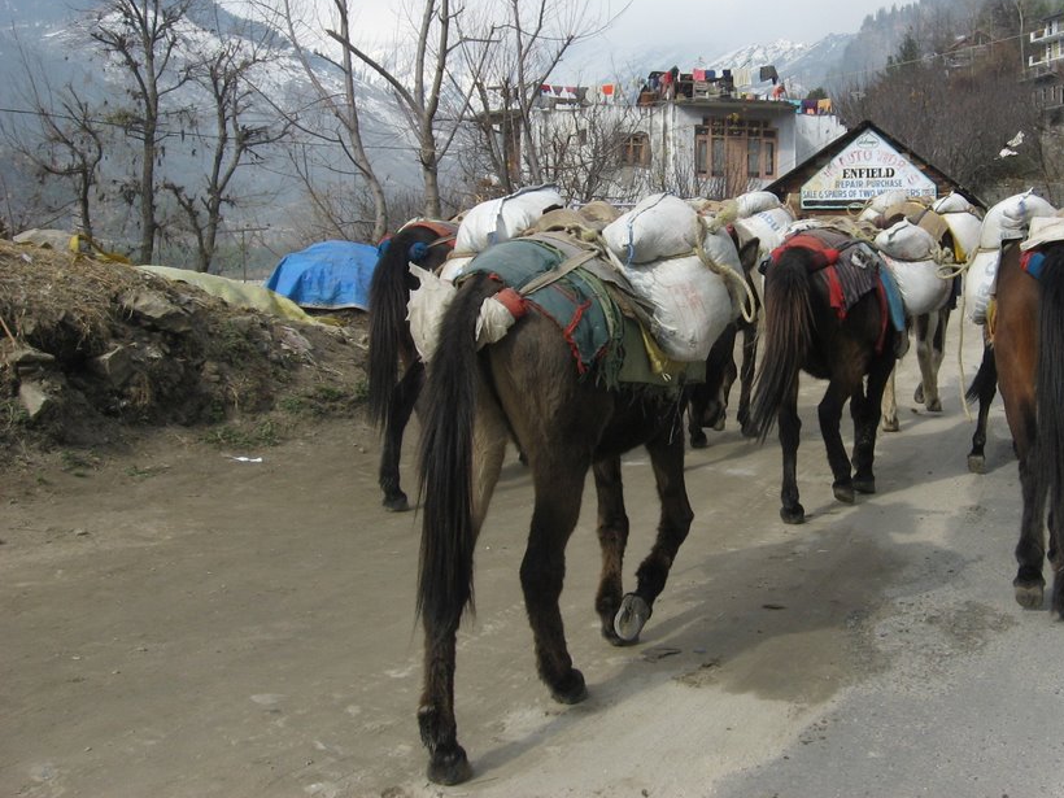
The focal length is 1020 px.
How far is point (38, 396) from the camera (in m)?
7.02
